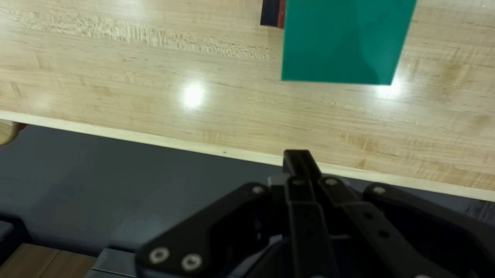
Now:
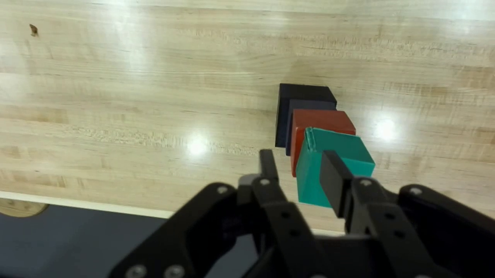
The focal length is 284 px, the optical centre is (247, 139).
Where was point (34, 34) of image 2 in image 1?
out of view
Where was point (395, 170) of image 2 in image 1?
[421, 83]
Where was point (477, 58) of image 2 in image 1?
out of view
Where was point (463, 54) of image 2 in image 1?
out of view
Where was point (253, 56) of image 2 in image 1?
out of view
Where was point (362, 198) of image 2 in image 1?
on the gripper
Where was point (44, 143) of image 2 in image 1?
out of view
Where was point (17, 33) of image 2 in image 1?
out of view
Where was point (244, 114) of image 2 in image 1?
out of view
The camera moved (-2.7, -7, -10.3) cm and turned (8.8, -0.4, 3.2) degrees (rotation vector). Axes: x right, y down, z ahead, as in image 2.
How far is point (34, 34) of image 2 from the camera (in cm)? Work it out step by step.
In image 1: out of view, so can't triangulate
Depth ≈ 40.9 cm
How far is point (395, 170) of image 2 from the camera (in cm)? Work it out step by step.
In image 1: (421, 83)
Lens distortion: small
Without the rotation = (421, 83) rotated by (-8.8, 0.4, -3.2) degrees = (418, 118)
Shift in y = 118 - 170 = -52 px
Pixels from centre = 118 - 139 = -21 px
Depth = (focal length × move down - pixels from centre × move ahead) / shift = (284 × (-7) - (-21) × (-10.3)) / (-52) = (-1988 - 216.3) / (-52) = -2204.3 / (-52) = 42.4 cm
